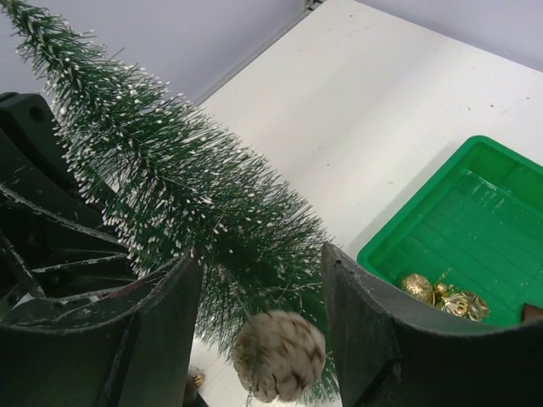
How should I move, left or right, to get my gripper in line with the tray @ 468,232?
right
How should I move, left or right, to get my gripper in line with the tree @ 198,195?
left
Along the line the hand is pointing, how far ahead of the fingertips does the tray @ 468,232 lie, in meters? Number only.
0.173
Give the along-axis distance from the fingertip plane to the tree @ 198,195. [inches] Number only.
0.6
